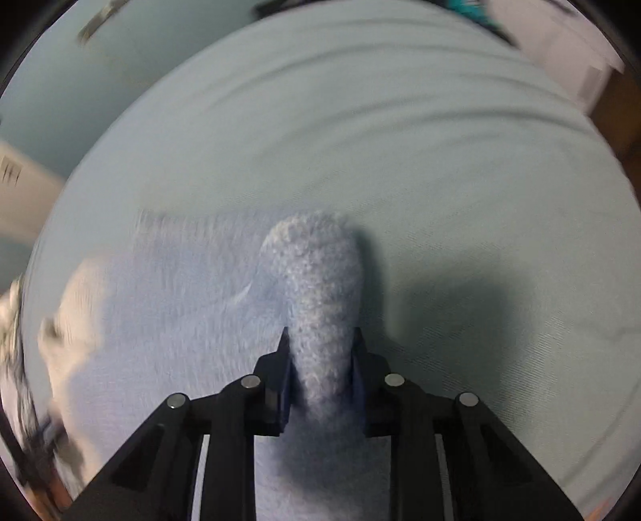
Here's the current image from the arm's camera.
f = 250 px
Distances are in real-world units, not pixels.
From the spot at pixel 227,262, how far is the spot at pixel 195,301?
36 millimetres or so.
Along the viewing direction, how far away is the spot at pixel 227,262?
The camera is 146 millimetres from the spot at pixel 227,262.
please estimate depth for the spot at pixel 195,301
Estimated at 148 millimetres.
